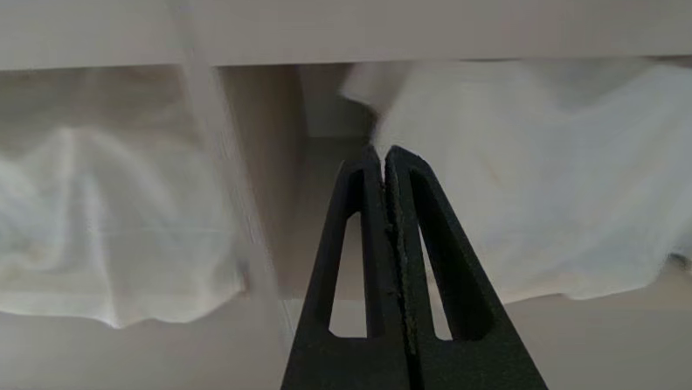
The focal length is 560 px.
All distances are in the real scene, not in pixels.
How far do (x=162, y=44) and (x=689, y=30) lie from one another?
0.437 m

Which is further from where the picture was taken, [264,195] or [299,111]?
[299,111]

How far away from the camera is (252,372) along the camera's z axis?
3.219 feet

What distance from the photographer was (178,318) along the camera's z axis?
81.7 centimetres

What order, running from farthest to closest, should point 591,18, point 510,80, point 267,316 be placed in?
point 267,316, point 510,80, point 591,18

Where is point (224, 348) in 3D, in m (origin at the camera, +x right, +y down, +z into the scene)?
(-0.196, 0.247, 0.924)

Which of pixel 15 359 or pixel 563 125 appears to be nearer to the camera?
pixel 563 125

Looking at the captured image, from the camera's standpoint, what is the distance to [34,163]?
2.523ft

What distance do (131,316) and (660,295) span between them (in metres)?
0.734

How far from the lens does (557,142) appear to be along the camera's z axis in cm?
67.3

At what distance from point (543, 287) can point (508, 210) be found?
123 mm

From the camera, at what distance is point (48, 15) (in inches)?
19.13

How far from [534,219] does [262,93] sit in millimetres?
376

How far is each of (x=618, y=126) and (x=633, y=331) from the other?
1.064 ft

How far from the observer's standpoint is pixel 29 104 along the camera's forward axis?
0.789 meters

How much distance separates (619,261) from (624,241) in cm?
3.1

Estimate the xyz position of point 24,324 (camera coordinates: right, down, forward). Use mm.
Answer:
(-514, 207, 904)

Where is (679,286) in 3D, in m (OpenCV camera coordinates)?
(0.450, 0.123, 0.778)

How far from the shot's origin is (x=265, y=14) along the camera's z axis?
470 mm

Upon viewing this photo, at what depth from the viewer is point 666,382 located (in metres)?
0.916

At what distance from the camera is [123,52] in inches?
20.22

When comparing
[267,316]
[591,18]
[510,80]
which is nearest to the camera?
[591,18]
